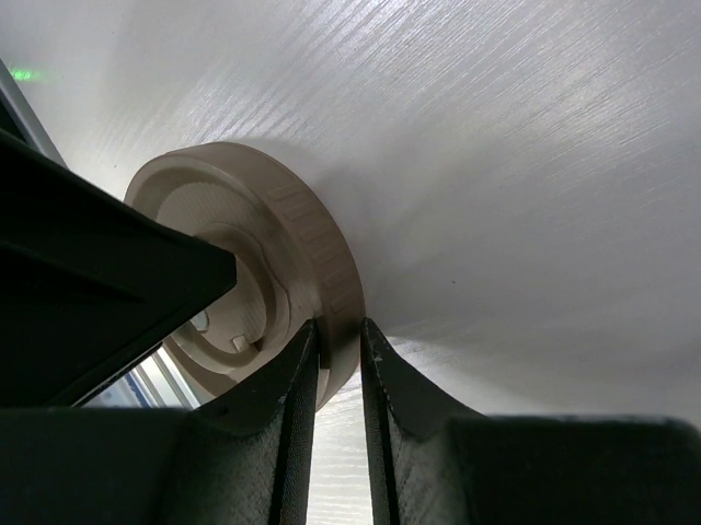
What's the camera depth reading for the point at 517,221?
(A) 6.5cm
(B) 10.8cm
B
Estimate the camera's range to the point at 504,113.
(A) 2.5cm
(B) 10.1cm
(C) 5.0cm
B
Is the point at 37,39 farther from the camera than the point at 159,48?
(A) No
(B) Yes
B
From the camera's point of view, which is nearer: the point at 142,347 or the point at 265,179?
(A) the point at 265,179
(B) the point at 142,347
B
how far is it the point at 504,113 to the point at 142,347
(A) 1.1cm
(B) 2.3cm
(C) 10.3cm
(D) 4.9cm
C
